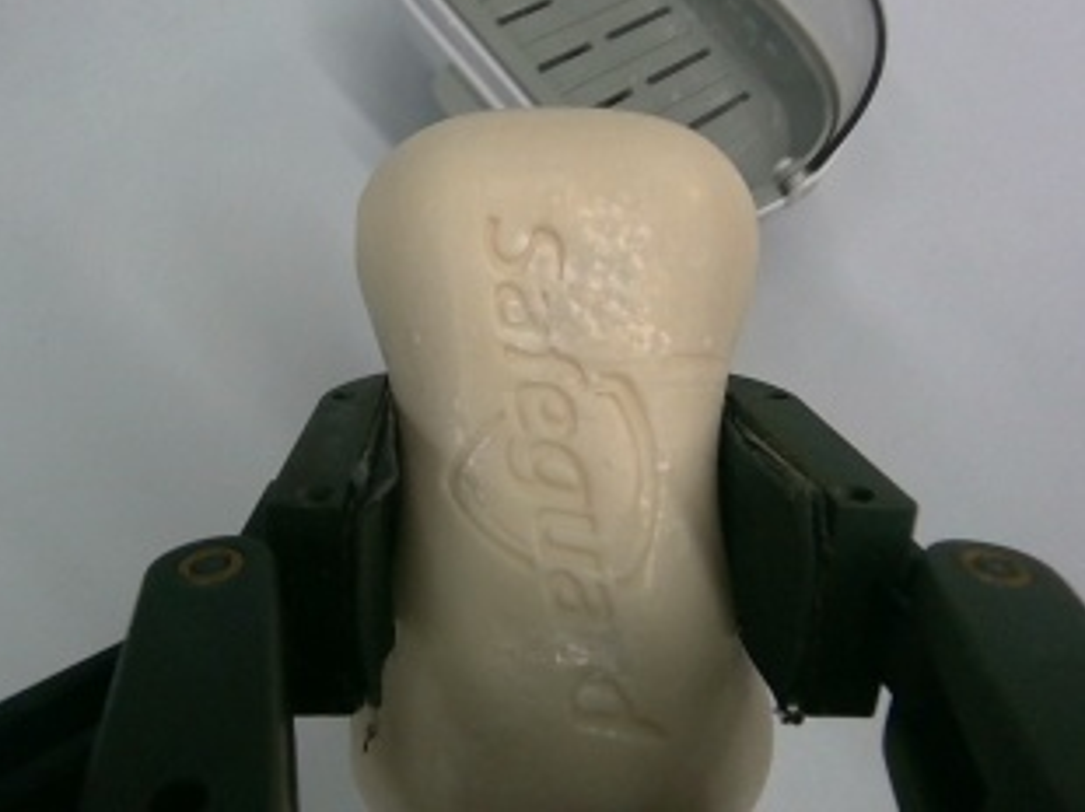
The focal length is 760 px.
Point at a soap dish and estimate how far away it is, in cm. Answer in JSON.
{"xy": [799, 78], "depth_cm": 20.3}
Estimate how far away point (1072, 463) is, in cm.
21.3
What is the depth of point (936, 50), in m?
0.24
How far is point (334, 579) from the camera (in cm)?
7.0
